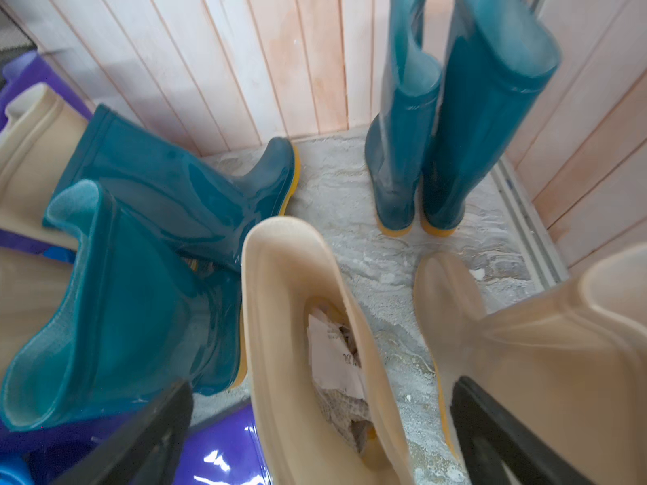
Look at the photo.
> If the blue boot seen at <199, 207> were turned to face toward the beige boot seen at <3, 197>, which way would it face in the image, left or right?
left
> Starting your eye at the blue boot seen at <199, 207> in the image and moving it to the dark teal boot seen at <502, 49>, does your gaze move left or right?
right
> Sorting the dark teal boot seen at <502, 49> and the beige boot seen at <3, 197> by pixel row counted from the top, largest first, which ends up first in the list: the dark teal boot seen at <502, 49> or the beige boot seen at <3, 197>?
the beige boot
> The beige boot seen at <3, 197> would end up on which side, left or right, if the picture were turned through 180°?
right
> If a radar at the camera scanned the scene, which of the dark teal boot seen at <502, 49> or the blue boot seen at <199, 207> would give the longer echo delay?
the blue boot
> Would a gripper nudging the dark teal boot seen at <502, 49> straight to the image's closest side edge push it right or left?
right
